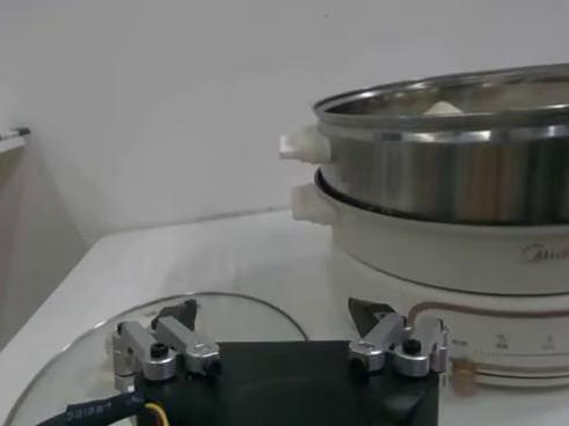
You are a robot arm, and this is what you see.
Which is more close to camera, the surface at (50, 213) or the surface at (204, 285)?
the surface at (204, 285)
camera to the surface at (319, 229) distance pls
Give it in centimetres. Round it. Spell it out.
sixty-three centimetres
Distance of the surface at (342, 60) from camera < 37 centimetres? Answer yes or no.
no
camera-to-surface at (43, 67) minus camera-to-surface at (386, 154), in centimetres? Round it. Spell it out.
thirty-three centimetres
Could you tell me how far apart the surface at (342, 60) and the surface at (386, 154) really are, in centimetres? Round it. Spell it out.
forty-three centimetres
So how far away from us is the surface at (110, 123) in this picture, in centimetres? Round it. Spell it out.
sixty-five centimetres
